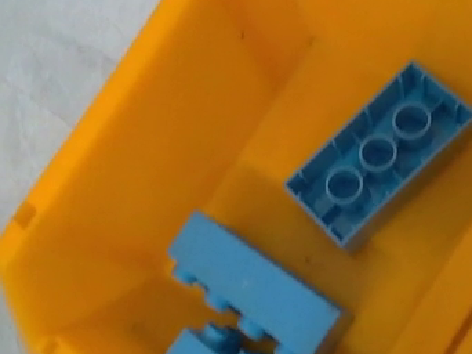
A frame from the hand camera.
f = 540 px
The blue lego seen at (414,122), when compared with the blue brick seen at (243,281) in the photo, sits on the right.
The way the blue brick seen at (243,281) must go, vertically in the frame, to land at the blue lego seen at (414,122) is up.
